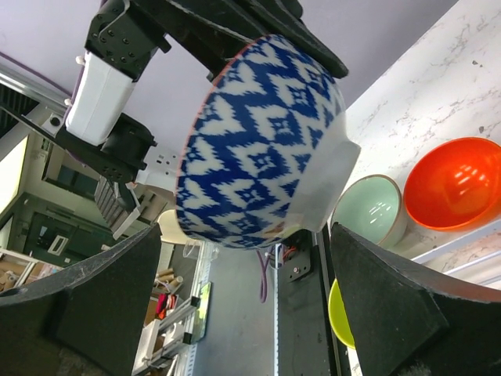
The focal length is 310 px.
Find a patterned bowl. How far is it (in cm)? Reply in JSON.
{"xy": [268, 160], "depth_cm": 11.7}
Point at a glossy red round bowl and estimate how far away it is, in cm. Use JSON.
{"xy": [452, 186], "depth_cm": 36.0}
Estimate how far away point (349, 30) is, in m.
0.646
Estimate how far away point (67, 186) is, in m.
4.647
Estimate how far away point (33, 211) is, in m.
4.483
